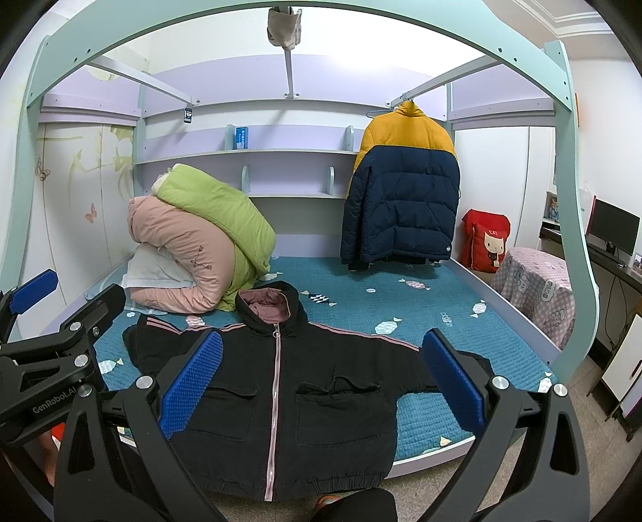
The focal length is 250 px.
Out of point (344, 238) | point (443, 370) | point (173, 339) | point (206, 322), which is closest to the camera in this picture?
point (443, 370)

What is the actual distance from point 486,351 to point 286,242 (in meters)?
1.175

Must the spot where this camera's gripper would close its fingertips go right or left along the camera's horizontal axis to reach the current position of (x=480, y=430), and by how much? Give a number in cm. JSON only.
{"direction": "right", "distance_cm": 5.0}

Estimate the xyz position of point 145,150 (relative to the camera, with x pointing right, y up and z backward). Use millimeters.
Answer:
(-1074, 679, -1120)

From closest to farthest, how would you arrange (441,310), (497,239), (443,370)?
(443,370) < (441,310) < (497,239)

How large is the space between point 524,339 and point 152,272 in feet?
5.026

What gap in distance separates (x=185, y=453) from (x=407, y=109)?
1426mm

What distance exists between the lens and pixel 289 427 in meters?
0.465

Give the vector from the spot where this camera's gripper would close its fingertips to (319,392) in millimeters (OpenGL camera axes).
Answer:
(-6, -286, -423)

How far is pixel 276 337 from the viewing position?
0.772 metres

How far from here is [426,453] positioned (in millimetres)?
422

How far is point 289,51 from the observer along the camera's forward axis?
0.552 meters

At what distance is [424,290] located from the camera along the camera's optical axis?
114.8 centimetres

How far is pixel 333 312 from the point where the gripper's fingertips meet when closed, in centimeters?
85.6

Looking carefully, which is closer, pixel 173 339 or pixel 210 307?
pixel 173 339

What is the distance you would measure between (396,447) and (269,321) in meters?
0.578

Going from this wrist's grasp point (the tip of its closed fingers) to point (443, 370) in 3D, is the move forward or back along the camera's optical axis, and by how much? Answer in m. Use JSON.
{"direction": "back", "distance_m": 0.040}

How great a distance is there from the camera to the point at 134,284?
78.2 cm

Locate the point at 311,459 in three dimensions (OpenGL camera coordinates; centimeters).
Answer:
(-1.9, -40.3, -38.9)

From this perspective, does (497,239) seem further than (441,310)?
Yes

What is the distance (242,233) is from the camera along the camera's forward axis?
96.3 centimetres

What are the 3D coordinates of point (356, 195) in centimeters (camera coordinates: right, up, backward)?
(15.0, 28.7, -104.2)

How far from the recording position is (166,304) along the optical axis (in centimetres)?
82.1

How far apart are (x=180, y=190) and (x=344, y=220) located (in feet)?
2.409

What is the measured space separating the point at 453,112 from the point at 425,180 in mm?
586

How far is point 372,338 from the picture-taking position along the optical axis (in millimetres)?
756
